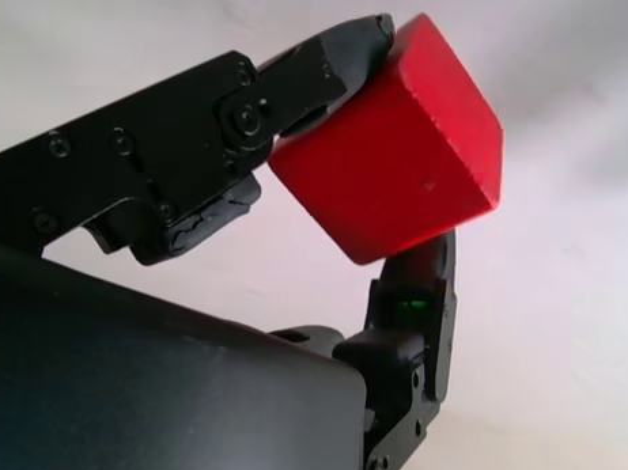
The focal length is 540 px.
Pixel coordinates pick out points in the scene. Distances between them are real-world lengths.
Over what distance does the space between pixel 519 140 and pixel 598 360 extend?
27.9 centimetres

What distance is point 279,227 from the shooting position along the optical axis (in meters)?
0.364

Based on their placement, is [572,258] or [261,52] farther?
[572,258]

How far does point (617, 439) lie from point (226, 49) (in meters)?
0.625

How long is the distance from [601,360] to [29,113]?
1.516 feet

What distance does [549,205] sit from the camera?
0.961 ft

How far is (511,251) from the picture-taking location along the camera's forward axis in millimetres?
334

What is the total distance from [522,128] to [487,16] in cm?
6.4

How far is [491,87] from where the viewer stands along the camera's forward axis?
234 mm

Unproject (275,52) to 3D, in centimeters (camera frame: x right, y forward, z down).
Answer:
(-1.7, 23.8, -8.1)

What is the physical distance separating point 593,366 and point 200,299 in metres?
0.350

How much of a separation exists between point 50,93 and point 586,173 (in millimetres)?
284

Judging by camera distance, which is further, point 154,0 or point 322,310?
point 322,310

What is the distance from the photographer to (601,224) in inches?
11.75

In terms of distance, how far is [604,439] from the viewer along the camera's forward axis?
616 mm

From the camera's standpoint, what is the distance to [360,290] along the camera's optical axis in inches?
16.50

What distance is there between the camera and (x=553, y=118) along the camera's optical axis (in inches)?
9.54

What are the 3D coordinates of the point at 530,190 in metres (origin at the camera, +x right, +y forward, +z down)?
(0.116, 0.285, -0.024)

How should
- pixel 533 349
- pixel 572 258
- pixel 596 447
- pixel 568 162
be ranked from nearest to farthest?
pixel 568 162
pixel 572 258
pixel 533 349
pixel 596 447

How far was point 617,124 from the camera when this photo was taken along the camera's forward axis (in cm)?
23.8

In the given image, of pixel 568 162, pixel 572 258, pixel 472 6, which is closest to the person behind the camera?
pixel 472 6

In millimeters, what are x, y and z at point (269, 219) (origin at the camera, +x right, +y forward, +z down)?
(-29, 357, -10)

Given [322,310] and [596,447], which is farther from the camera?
[596,447]
